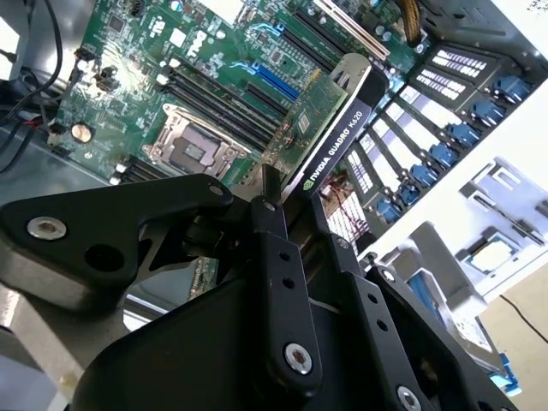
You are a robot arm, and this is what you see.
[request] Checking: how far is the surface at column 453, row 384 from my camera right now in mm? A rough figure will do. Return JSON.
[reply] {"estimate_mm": 80}
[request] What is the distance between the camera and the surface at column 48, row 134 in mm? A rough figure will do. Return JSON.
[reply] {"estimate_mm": 375}
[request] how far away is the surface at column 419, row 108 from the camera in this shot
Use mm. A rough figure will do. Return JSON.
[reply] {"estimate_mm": 299}
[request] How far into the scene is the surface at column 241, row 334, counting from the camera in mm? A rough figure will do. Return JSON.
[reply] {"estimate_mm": 71}
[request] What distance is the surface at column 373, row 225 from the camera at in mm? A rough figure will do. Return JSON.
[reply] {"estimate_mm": 287}
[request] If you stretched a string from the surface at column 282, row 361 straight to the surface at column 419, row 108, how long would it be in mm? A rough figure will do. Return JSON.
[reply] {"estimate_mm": 293}
